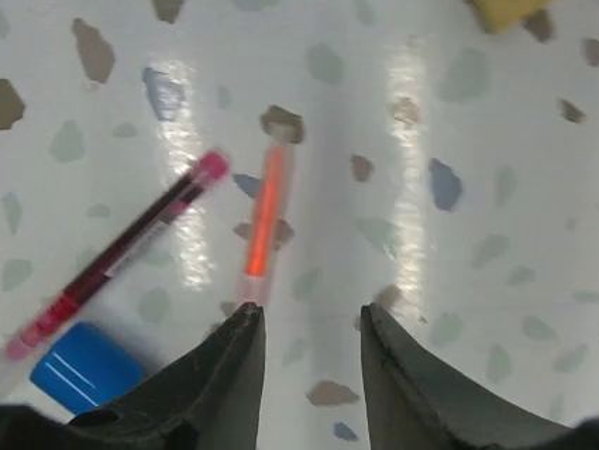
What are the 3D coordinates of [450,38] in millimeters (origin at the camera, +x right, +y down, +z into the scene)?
(50, -62, 184)

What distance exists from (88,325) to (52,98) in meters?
0.08

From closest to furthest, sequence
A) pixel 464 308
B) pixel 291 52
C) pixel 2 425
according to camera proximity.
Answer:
pixel 2 425, pixel 291 52, pixel 464 308

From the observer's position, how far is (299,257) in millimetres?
207

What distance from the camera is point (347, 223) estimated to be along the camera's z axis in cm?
20.2

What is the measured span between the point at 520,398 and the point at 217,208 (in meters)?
0.14

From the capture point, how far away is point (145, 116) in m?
0.19

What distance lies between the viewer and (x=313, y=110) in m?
0.19

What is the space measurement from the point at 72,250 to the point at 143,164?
0.143 feet

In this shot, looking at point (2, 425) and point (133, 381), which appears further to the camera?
point (133, 381)

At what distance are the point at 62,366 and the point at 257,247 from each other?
0.261ft

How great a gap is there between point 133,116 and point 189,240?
0.05 metres

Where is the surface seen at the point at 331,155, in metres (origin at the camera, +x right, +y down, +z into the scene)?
(0.011, -0.024, 0.196)

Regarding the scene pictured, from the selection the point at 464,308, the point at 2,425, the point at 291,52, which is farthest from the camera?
the point at 464,308

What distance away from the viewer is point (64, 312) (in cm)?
20.5

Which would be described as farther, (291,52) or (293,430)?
(293,430)

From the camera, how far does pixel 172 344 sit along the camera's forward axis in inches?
8.58

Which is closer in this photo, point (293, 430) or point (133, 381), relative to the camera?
point (133, 381)

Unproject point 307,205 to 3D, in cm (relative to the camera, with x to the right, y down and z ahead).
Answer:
(0.3, -0.7, 20.1)

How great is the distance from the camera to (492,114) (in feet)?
0.62

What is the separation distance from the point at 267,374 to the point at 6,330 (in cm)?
10.4

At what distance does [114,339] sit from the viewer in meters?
0.22

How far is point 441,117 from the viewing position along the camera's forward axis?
19.1 centimetres
